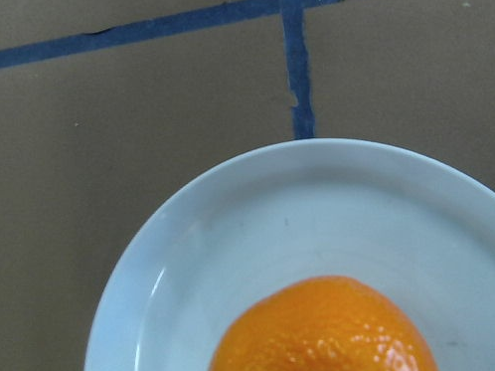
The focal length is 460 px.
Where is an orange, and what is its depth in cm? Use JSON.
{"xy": [326, 333], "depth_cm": 13.3}
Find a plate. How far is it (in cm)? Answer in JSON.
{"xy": [288, 212], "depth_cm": 18.5}
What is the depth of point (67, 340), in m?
0.211
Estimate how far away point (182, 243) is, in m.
0.188
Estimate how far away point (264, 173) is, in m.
0.182
